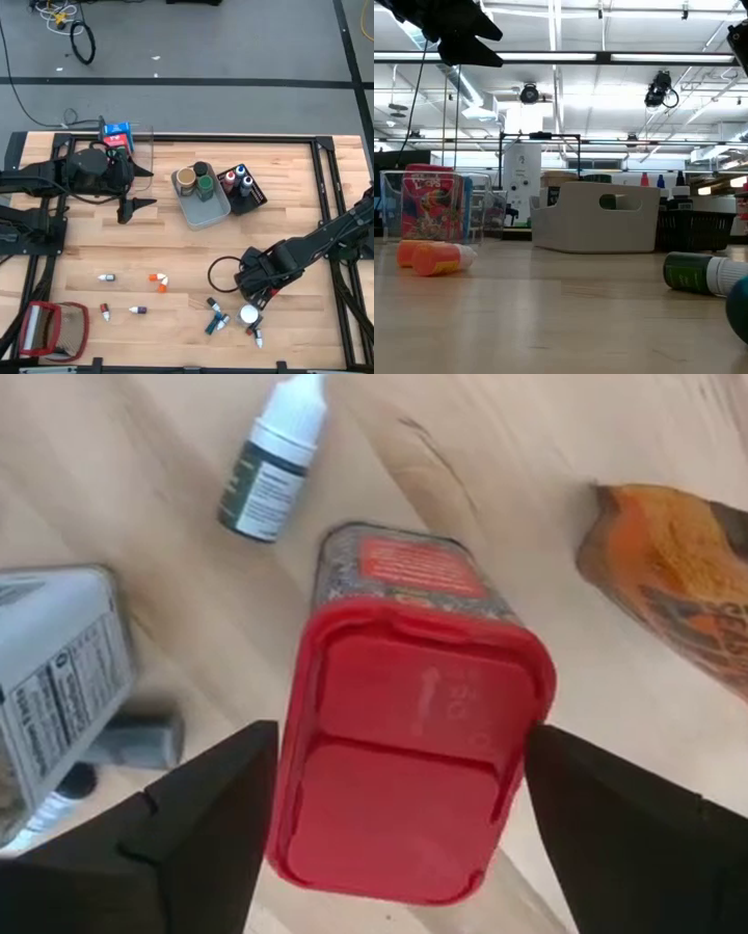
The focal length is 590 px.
How distant is the red lid at [409, 749] from the gripper fingertips in metres? Digits only. 0.004
How distant is the small white-tipped bottle at [275, 461] from the gripper fingertips in metres? Digits only. 0.087
